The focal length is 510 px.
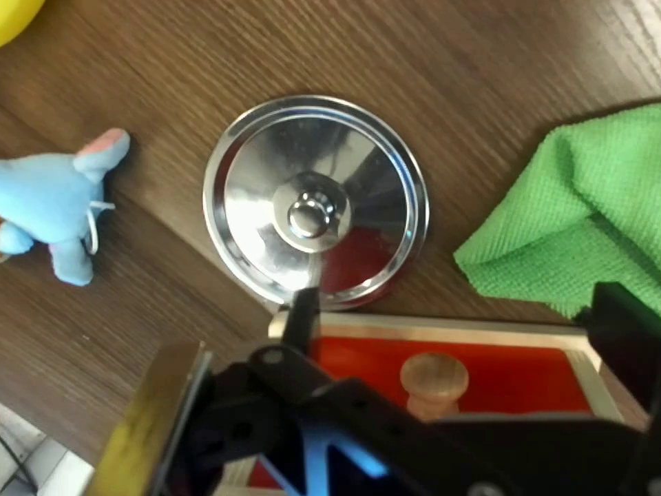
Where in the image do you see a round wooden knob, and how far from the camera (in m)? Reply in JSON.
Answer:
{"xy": [434, 377], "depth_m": 0.173}

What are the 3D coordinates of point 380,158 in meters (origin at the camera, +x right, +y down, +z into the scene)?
(0.021, -0.037, 0.208)

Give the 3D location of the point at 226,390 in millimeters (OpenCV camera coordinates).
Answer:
(-22, 31, 113)

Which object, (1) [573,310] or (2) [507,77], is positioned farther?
(1) [573,310]

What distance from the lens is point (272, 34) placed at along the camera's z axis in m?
0.201

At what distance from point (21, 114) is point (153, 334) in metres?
0.118

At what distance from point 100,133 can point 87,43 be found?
0.037m

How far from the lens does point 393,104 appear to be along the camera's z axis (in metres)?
0.201

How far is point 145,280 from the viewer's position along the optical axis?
25.8 cm

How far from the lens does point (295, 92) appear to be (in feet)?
0.679

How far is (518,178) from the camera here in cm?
19.2

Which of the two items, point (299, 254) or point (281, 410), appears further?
point (299, 254)

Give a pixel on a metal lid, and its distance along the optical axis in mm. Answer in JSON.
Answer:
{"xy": [314, 200], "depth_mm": 219}

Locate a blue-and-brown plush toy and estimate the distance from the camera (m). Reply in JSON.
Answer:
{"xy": [36, 200], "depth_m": 0.211}

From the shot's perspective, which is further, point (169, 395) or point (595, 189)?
point (595, 189)

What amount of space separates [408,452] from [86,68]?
213 mm

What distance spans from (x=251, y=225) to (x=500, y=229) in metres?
0.109

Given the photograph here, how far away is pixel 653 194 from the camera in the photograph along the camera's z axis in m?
0.168

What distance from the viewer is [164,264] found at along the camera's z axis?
252 mm

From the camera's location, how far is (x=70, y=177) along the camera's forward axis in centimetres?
21.6
